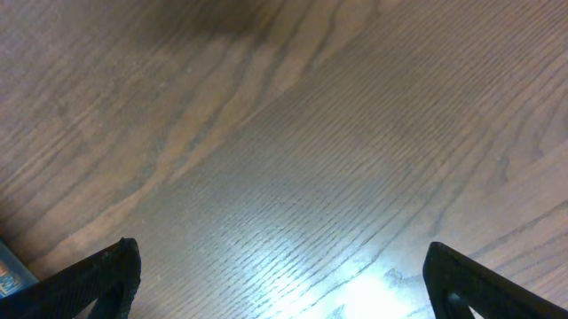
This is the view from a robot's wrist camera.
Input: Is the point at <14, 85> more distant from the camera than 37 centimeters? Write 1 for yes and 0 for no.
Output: 0
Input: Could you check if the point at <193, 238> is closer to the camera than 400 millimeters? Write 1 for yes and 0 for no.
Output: 1
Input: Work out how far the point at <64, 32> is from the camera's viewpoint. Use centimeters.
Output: 22.4 centimeters
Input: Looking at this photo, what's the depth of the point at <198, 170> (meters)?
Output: 0.241 meters
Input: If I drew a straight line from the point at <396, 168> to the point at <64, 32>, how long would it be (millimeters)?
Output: 291 millimeters
